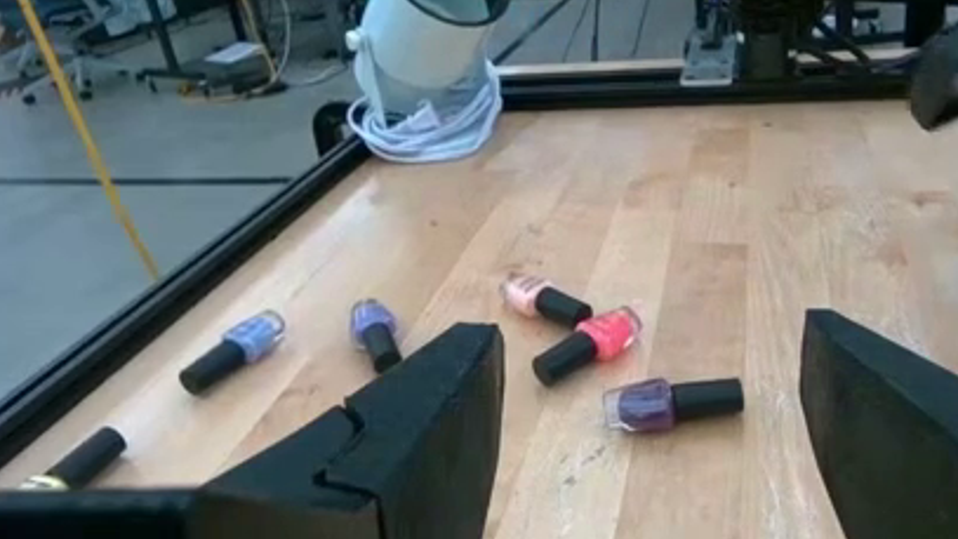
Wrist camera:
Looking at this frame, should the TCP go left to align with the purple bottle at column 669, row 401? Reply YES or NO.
NO
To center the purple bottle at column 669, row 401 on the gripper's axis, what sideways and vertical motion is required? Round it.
It's 3 centimeters right and 15 centimeters down.
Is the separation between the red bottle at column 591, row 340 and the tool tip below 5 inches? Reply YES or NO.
NO
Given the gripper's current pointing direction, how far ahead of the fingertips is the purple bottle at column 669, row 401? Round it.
Around 20 centimeters to go.
